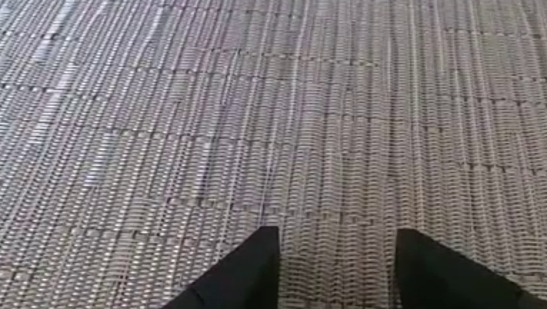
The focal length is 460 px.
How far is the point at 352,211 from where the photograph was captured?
0.426ft

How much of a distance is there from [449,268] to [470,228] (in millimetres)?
53

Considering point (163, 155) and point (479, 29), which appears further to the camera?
point (479, 29)

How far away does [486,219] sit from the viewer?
5.10 inches

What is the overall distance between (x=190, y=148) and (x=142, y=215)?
0.03m

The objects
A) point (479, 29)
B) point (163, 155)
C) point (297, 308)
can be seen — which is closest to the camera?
point (297, 308)

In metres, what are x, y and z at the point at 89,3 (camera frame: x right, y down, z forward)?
(-0.071, -0.058, 0.183)

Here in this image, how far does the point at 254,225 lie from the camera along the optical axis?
0.415 feet

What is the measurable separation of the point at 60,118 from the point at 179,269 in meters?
0.07

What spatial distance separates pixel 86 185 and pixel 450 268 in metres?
0.10

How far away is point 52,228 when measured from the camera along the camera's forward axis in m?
0.12

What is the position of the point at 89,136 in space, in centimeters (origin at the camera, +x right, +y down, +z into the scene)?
(-5.7, -0.5, 14.5)

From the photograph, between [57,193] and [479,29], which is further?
[479,29]

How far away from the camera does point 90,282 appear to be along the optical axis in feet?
0.38

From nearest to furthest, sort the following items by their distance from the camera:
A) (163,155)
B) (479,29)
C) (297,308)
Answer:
1. (297,308)
2. (163,155)
3. (479,29)

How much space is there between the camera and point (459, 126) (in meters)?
0.15

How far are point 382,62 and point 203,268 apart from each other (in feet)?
0.32

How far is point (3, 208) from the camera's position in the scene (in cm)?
12.9

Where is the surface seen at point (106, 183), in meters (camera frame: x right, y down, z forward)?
(-0.048, 0.008, 0.134)

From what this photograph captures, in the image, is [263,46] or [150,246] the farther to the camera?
[263,46]

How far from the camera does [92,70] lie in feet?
0.53

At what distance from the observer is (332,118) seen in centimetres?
15.0
